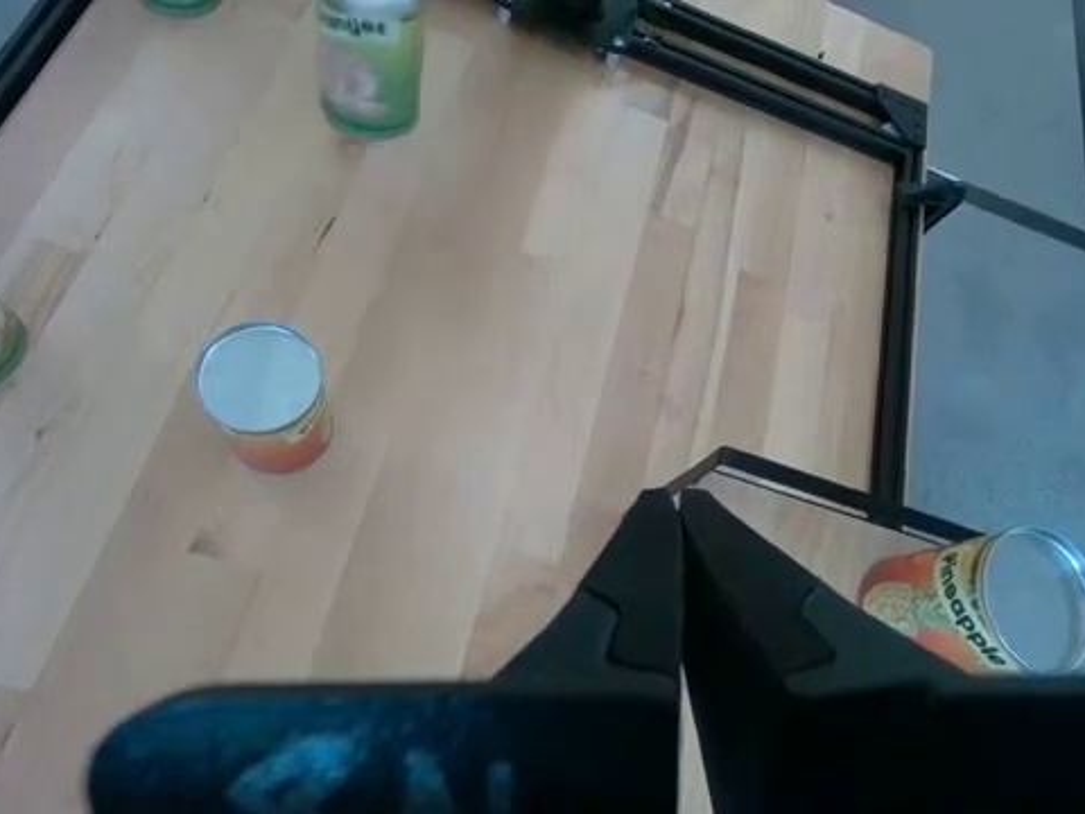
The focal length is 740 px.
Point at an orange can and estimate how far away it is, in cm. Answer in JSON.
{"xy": [256, 374], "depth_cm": 42.0}
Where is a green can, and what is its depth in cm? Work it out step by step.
Position in the image: (358, 109)
Opposite edges: (317, 70), (421, 70)
Apparent size = 421 - 317 = 104 px
Actual size ≈ 6.8 cm
Distance = focal length * actual size / apparent size = 740 * 6.8 / 104 = 48.4 cm
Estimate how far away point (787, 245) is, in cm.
68.2
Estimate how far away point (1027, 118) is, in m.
2.17
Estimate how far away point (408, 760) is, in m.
0.04
